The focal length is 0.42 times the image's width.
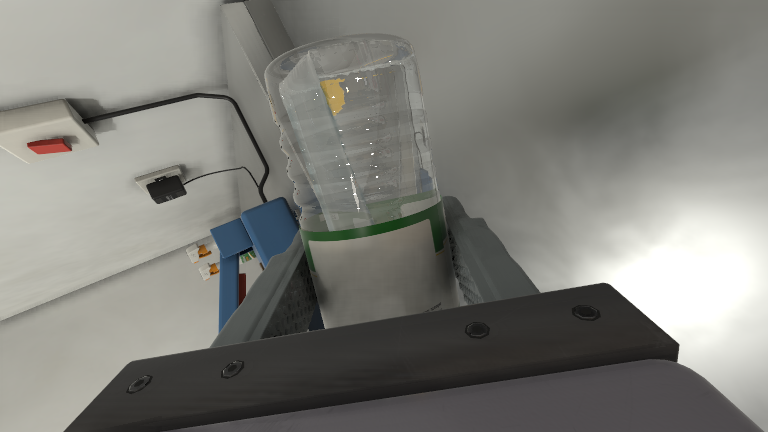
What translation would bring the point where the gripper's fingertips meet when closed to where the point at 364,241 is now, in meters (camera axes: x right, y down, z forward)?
(-0.006, 0.002, -0.067)

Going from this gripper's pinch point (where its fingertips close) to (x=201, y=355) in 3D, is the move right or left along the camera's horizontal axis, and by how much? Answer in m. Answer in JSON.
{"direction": "left", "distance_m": 0.040}

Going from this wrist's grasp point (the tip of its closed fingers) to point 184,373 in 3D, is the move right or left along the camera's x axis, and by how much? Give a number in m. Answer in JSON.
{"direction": "left", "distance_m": 0.041}

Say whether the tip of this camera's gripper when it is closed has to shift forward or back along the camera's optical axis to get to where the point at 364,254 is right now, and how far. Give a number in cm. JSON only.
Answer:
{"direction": "back", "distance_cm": 6.6}

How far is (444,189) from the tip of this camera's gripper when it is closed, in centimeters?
10.0

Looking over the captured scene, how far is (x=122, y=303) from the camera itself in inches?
51.18

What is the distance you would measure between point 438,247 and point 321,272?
1.84 inches

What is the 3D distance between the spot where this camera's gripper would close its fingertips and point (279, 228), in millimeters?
335

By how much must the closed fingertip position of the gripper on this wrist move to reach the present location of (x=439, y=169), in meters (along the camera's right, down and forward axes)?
(0.045, -0.044, 0.077)

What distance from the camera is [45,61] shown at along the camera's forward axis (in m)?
0.369

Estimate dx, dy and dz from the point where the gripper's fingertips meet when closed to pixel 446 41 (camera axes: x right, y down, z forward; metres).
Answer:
(0.040, -0.115, 0.021)

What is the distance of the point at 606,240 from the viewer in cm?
17.3

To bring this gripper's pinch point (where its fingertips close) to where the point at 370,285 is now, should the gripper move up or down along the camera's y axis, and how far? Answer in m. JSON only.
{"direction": "down", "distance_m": 0.018}

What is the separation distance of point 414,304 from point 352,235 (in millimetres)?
35

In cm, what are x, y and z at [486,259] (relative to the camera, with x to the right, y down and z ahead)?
(3.3, 1.4, 11.0)

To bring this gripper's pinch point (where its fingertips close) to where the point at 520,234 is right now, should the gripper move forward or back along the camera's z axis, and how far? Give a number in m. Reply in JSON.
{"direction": "forward", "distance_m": 0.035}

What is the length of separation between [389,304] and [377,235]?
0.087 feet

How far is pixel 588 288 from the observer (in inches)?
2.78

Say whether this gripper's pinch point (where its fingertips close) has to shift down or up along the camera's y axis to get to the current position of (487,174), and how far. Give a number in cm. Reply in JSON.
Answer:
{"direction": "up", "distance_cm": 3.5}

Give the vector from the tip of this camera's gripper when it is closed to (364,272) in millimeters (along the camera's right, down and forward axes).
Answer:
(-6, 13, -64)
